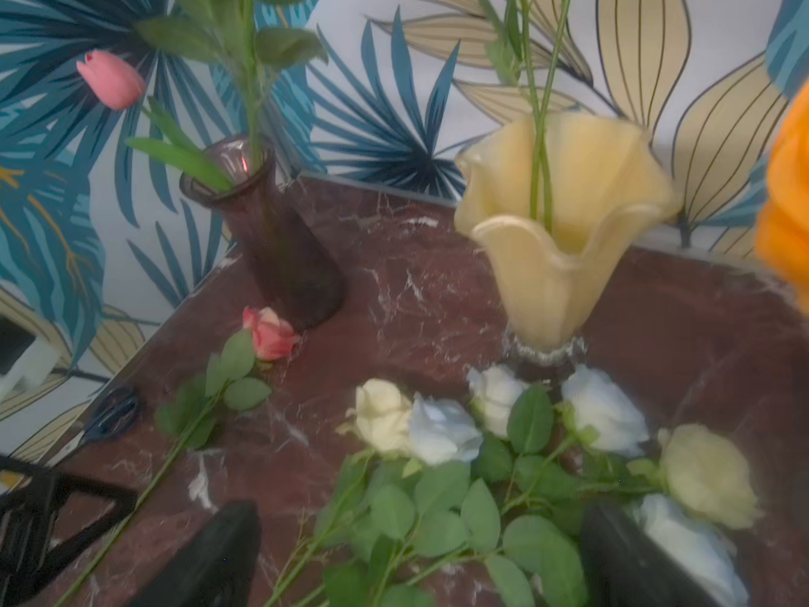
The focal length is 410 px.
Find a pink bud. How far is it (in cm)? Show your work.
Pixel: (110, 76)
Opposite edges: (94, 92), (129, 64)
Size in pixels = sqrt((129 - 94)**2 + (92 - 64)**2) = 45 px
True size ~ 3.7 cm
Depth = focal length * true size / size in pixels = 410 * 3.7 / 45 = 33.7 cm
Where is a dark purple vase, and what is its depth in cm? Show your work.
Pixel: (299, 276)
Opposite edges: (210, 147), (331, 314)
Size in pixels = sqrt((331 - 210)**2 + (314 - 147)**2) = 206 px
True size ~ 22.6 cm
Depth = focal length * true size / size in pixels = 410 * 22.6 / 206 = 45.0 cm
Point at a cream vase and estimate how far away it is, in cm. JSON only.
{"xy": [612, 186], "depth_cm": 31.0}
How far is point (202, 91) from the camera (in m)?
0.628
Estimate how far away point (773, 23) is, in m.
0.339
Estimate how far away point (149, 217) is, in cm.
60.7
